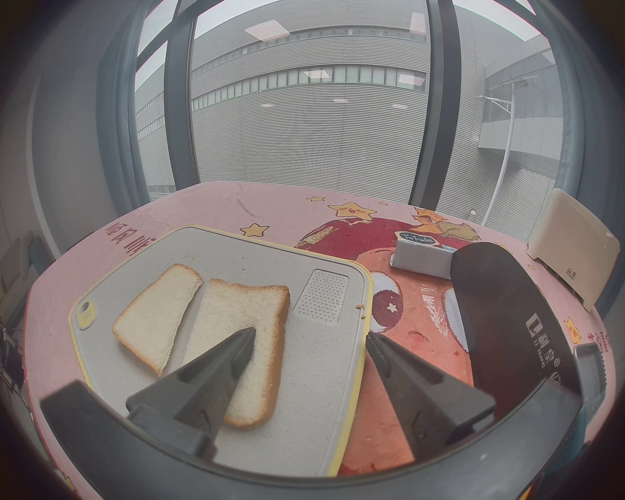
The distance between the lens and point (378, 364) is eight centimetres.
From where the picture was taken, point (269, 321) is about nine centimetres away.
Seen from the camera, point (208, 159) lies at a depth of ninety-seven centimetres.
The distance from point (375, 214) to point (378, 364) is twenty-four centimetres.
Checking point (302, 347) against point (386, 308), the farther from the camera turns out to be point (386, 308).
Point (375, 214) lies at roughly twenty-seven centimetres from the camera.
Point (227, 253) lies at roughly sixteen centimetres from the camera.
